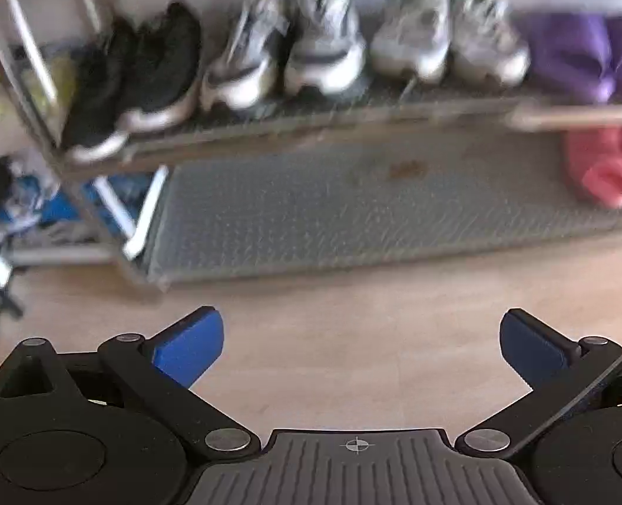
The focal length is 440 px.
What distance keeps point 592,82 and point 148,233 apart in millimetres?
729

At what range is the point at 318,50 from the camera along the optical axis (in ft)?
1.504

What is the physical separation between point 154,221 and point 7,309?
37.5 centimetres

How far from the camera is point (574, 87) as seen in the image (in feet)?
1.366

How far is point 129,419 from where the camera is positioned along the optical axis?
0.068 meters

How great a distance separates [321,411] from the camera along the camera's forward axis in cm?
58.9

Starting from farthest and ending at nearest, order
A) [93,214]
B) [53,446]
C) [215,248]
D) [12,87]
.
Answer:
[215,248] > [93,214] > [12,87] > [53,446]

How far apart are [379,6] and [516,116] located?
0.316 meters

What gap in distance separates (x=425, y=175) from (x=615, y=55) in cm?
39.8

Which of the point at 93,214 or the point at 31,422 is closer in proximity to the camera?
the point at 31,422

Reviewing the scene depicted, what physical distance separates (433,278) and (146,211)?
20.14 inches

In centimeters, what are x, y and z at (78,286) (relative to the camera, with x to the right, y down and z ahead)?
(-45.6, 7.6, 77.8)

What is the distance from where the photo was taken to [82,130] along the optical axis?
47.3cm

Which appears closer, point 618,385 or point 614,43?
point 618,385

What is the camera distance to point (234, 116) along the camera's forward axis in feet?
1.572

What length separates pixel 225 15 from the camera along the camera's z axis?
61.7 cm

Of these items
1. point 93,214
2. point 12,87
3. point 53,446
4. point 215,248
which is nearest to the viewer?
point 53,446

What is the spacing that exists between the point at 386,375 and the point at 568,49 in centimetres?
49.3

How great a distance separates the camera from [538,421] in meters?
0.064

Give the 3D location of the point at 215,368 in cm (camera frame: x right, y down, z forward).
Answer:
(-14.8, 17.8, 65.0)

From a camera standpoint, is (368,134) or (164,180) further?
(164,180)

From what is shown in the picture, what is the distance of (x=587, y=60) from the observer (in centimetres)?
41.5

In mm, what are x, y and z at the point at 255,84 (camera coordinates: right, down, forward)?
(-64, -181, 456)
